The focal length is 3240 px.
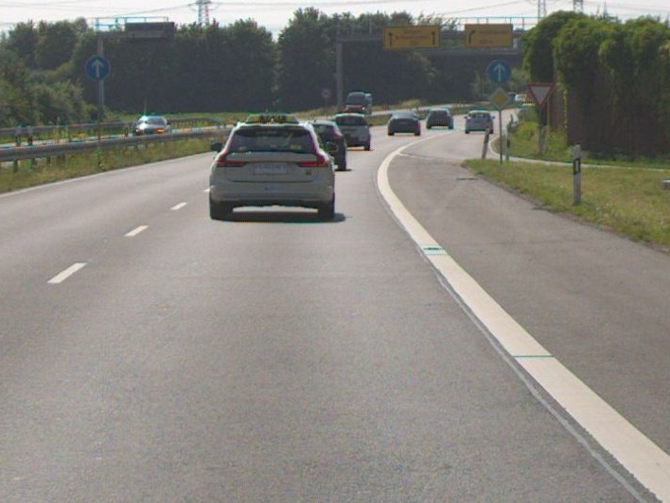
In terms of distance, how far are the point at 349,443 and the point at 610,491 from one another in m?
2.18

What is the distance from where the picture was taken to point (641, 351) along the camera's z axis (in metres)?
21.8

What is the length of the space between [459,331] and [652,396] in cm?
586

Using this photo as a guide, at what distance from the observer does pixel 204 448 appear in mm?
15362

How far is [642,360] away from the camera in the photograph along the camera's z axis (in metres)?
20.9

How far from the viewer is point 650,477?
14.2 meters

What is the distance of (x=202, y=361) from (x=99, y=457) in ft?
18.8

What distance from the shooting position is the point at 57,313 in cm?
2618

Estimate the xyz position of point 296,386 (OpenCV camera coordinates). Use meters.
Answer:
(-0.22, 0.78, 19.02)

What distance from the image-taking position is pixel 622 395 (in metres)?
18.4

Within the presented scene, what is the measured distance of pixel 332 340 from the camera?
75.2 ft

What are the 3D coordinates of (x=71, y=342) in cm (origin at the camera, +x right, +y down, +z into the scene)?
(-184, 63, 2256)

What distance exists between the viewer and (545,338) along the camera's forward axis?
76.4 feet

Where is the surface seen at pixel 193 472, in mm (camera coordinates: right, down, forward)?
(-628, 970, 14365)

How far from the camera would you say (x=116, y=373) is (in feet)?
64.6

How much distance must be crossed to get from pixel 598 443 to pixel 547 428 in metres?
0.81
